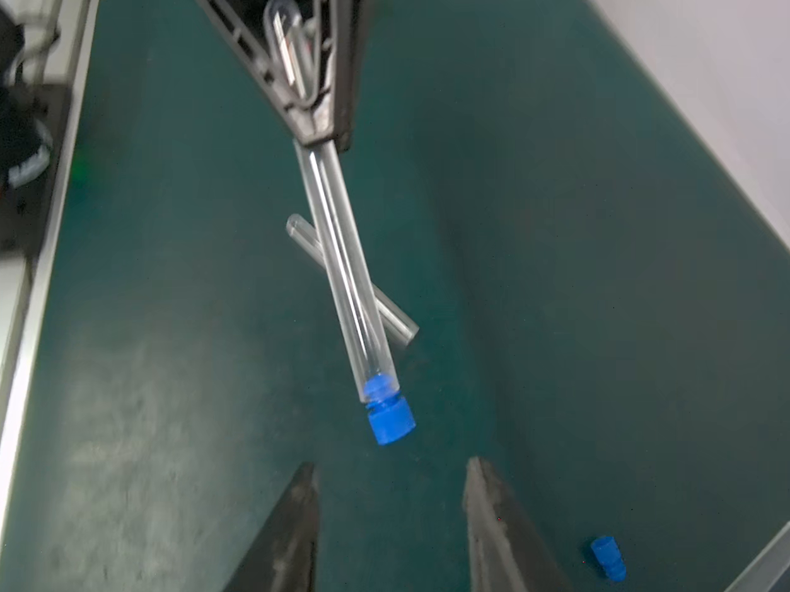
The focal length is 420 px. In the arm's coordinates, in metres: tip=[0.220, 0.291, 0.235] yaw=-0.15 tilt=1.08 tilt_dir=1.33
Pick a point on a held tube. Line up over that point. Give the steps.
Held tube: pixel (345, 269)
Going straight down, the gripper lands at: (329, 535)
Gap right in the image ≈ -0.013 m (measured in the arm's xy plane; from this camera angle, the point appears right of the landing spot)
Gap up in the image ≈ 0.068 m
Image right, in the arm's axes = (cos(yaw), sin(yaw)) = (cos(-0.15), sin(-0.15)) = (0.989, -0.149)
Image up, in the arm's axes = (-sin(yaw), cos(yaw)) = (0.149, 0.989)
Move = gap right × image right + gap up × image up = -0.013 × (0.989, -0.149) + 0.068 × (0.149, 0.989) = (-0.003, 0.069) m
Target = tip + move = (0.220, 0.291) + (-0.003, 0.069) = (0.217, 0.360) m
Length of the move = √((-0.003)² + 0.069²) = 0.069 m
Lined up to begin with (within 0.02 m)? 0.069 ≥ 0.02, so no
